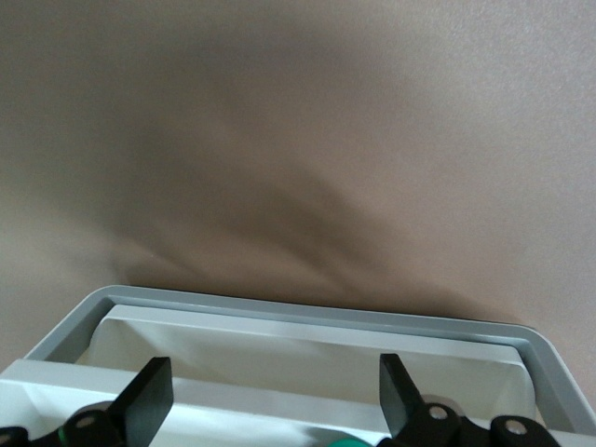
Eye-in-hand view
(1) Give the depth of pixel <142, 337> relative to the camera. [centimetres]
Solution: About 23.3 centimetres.
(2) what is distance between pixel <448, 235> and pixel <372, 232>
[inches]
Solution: About 1.5 inches.
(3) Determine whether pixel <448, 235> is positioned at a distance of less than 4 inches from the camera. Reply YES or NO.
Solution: NO.
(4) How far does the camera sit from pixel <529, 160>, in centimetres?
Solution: About 16.0 centimetres.
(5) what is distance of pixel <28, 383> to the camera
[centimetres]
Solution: About 17.0 centimetres.
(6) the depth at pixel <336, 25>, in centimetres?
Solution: About 14.7 centimetres.
